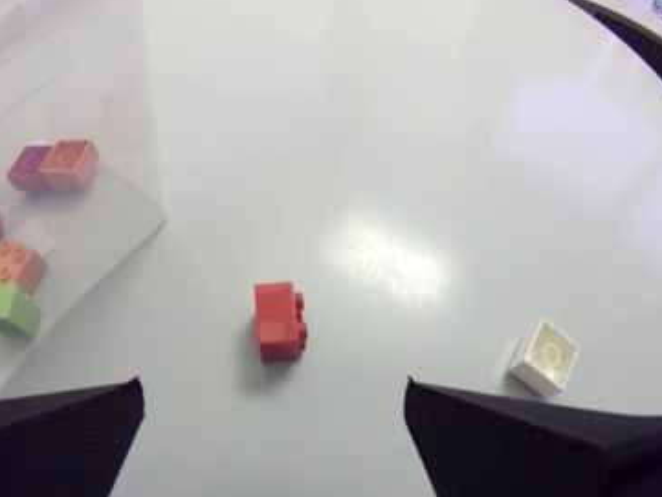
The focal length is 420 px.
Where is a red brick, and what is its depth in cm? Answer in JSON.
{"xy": [279, 323], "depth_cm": 19.5}
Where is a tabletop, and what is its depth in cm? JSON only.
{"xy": [439, 134], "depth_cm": 29.7}
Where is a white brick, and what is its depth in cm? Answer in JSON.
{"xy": [543, 358], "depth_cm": 19.3}
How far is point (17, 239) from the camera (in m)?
0.160
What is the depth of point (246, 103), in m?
0.315
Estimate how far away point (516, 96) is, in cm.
32.7
